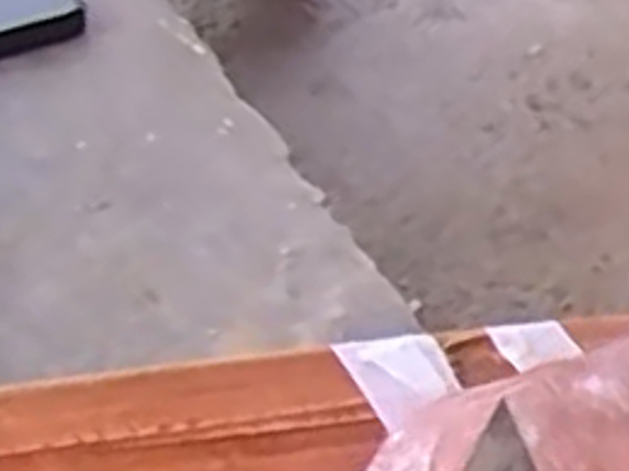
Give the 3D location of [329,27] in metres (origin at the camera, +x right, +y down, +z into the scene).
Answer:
(0.015, -0.209, 1.482)

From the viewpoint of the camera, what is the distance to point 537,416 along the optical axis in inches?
8.25

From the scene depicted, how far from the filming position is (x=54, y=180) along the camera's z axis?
0.501 metres

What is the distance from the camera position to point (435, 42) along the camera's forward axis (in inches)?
58.18

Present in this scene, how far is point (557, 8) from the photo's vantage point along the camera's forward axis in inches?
60.59

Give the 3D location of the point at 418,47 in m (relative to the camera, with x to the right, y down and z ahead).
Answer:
(0.104, -0.187, 1.466)

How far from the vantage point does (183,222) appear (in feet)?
1.601

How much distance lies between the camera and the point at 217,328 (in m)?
0.444

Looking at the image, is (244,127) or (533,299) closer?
(244,127)

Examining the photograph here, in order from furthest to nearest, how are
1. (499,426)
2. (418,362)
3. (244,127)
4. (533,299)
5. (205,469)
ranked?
(533,299), (244,127), (418,362), (205,469), (499,426)

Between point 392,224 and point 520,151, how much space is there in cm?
15.2

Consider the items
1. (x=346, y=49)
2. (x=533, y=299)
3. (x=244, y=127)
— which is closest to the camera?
(x=244, y=127)

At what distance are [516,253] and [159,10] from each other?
0.690 meters

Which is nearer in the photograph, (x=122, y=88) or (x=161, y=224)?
(x=161, y=224)

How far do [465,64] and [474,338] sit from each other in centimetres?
105.9

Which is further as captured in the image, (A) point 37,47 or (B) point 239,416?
(A) point 37,47

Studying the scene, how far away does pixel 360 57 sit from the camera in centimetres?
144.0

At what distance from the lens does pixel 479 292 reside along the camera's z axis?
1175 millimetres

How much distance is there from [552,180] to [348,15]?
325 mm

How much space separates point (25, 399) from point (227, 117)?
22.4cm

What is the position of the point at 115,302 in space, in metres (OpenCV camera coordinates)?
(-0.062, 0.021, 0.458)

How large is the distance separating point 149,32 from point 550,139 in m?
0.814

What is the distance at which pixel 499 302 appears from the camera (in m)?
1.182
